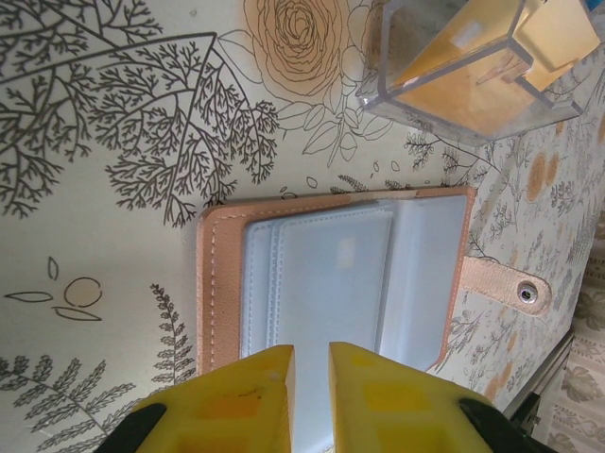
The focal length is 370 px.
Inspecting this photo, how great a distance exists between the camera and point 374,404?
72 millimetres

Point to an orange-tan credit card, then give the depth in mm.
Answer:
[463,75], 124 mm

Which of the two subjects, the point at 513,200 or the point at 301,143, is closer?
the point at 301,143

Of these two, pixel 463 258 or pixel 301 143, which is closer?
pixel 301 143

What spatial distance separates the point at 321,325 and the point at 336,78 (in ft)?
0.269

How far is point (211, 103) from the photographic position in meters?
0.092

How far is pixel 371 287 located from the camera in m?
0.140

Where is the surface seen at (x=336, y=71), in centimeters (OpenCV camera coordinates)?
(1.0, -5.0, 11.9)

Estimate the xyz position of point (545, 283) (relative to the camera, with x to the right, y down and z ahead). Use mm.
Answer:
(121, 29, 184)

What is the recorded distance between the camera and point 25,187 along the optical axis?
7.0 cm

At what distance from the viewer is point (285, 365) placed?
7.8 centimetres

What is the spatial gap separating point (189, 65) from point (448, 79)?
0.087 meters

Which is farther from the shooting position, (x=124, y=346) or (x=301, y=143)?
(x=301, y=143)

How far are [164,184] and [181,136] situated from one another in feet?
0.041

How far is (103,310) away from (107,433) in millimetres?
34

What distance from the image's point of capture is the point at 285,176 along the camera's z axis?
0.114m

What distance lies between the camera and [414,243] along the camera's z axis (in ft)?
0.512

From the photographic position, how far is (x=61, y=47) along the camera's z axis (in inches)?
2.74
